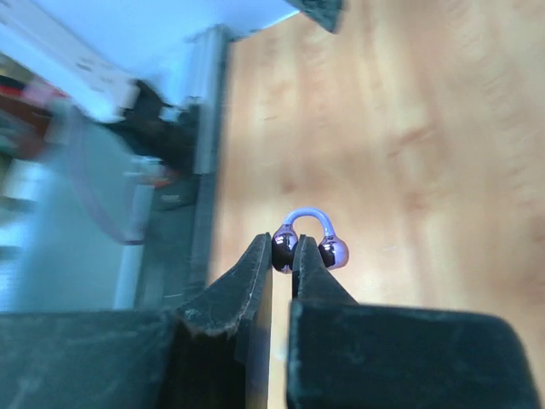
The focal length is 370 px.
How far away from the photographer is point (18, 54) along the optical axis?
1.355ft

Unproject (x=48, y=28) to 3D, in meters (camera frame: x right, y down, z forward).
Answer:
(-0.249, -0.196, 0.419)

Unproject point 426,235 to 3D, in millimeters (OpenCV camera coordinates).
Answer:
(160, 32, 370)

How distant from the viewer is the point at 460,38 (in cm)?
44.2

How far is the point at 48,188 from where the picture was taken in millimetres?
832

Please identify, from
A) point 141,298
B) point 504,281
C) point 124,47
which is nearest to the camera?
point 504,281

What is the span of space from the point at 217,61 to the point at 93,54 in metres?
0.288

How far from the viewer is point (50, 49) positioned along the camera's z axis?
0.419 meters

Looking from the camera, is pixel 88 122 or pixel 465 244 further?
pixel 88 122

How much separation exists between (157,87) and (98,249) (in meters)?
0.353

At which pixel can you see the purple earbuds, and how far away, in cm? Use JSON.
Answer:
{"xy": [333, 251], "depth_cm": 13.9}

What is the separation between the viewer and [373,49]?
0.510 m

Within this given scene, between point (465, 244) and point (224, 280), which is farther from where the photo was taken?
point (465, 244)

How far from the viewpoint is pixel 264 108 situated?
579 millimetres

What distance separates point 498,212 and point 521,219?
0.020m

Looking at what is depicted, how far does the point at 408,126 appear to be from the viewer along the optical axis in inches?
17.00

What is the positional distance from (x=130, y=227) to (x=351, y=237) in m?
0.389

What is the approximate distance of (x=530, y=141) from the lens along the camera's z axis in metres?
0.352
